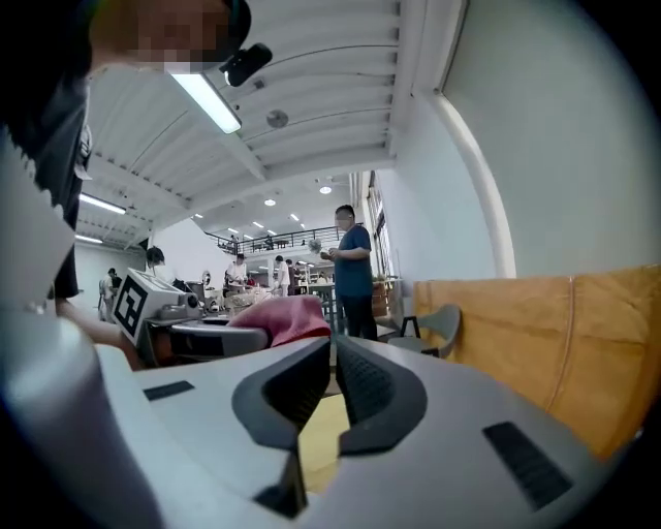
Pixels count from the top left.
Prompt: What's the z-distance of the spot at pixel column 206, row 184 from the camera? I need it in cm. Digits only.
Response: 216.2

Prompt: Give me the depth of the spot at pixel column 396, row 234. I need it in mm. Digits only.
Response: 2641

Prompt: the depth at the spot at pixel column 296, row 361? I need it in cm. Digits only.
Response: 7.2

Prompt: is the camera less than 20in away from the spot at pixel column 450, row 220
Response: No

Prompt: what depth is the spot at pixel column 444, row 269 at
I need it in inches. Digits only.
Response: 47.1

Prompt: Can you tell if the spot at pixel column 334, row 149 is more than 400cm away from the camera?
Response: No

